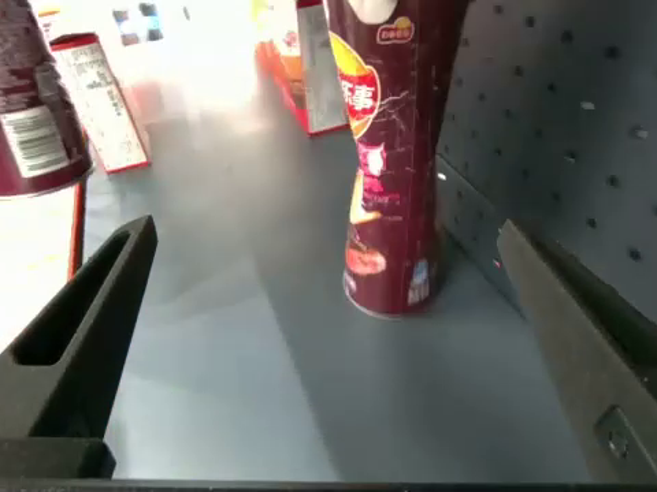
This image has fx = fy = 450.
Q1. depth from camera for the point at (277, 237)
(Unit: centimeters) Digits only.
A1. 38.7

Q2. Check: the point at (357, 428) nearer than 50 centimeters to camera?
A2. yep

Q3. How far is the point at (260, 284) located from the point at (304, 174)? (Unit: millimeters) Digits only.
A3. 153

